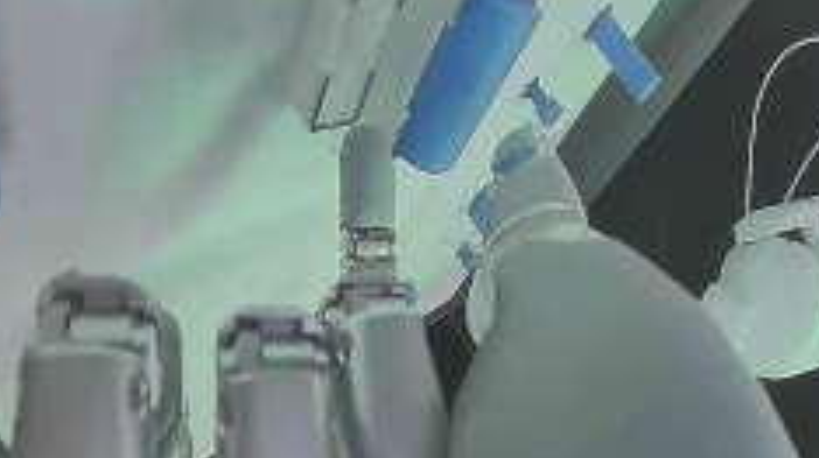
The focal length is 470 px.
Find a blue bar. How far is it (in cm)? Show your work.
Pixel: (470, 68)
Opposite edges: (436, 51), (497, 85)
Apparent size = sqrt((497 - 436)**2 + (85 - 51)**2) = 70 px
Real size ~ 2.1 cm
Depth = focal length * real size / apparent size = 470 * 2.1 / 70 = 14.1 cm
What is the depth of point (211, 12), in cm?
9.5
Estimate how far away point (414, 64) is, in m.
0.141
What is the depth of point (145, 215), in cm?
12.0
